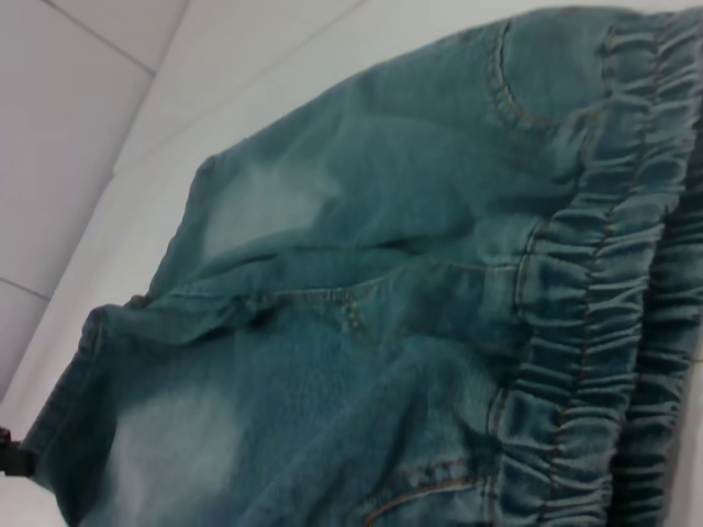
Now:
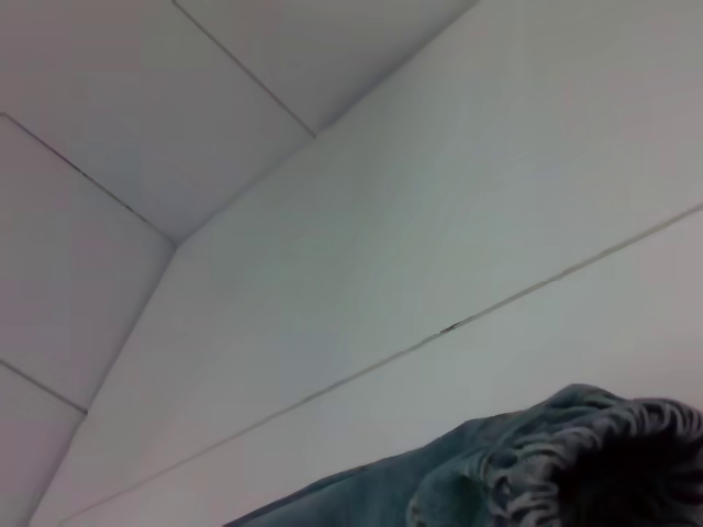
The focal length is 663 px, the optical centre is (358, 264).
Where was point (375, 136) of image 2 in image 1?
out of view
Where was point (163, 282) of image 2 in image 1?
out of view
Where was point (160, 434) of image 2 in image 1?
[220, 72]
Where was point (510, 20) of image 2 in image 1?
out of view
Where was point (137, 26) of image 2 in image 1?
out of view
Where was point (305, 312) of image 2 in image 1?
out of view
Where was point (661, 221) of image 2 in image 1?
out of view
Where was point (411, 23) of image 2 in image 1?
out of view
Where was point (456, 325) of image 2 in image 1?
out of view
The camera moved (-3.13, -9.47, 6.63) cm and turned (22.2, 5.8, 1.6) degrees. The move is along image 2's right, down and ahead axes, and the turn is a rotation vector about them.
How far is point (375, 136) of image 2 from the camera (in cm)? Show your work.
Same point in image 1: out of view, so can't triangulate
Depth ≈ 81.5 cm
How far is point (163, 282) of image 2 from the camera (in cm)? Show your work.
Same point in image 1: out of view, so can't triangulate
Depth ≈ 116.7 cm
